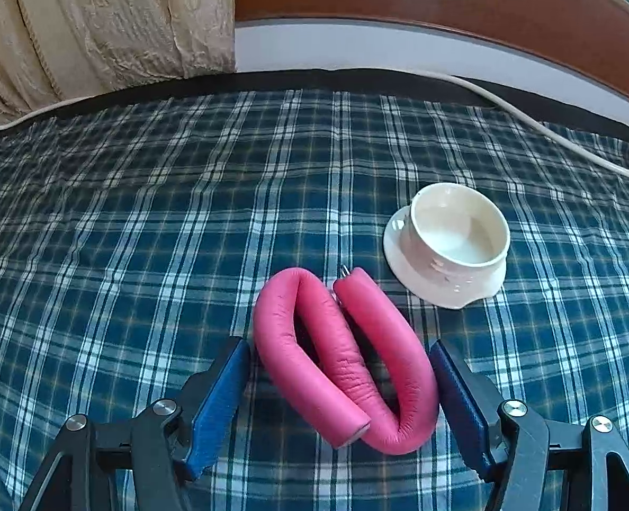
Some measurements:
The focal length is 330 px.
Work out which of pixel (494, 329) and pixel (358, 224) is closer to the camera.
pixel (494, 329)
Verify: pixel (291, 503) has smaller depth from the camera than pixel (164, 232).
yes
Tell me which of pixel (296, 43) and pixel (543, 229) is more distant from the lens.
pixel (296, 43)
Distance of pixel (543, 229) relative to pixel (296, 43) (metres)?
0.25
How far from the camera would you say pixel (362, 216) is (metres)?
0.16
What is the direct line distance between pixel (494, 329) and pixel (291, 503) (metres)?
0.11
